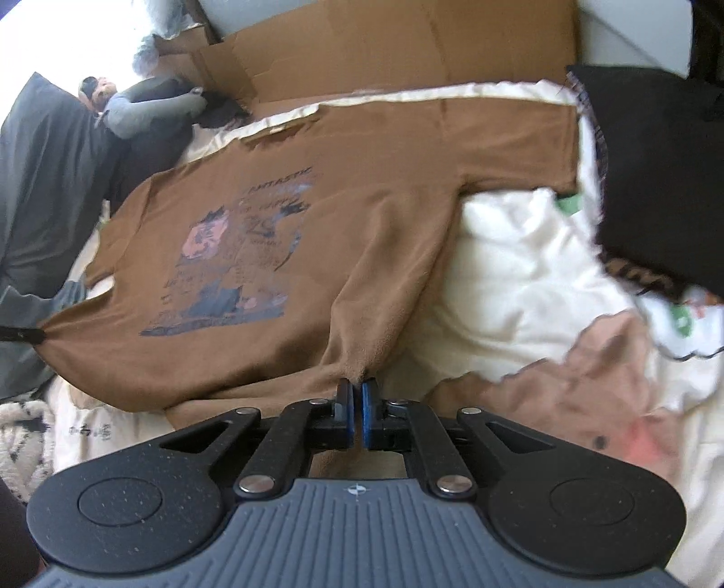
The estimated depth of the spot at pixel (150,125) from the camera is fifty-seven centimetres.
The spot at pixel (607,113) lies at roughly twenty-two centimetres from the camera.
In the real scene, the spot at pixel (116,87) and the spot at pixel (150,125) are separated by thirty-two centimetres, point to point.
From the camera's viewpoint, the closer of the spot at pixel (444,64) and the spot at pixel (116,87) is the spot at pixel (444,64).
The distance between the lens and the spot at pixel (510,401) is twenty-two centimetres.
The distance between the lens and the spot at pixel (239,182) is forty-eight centimetres.
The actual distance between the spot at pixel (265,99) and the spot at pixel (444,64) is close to fifty centimetres.
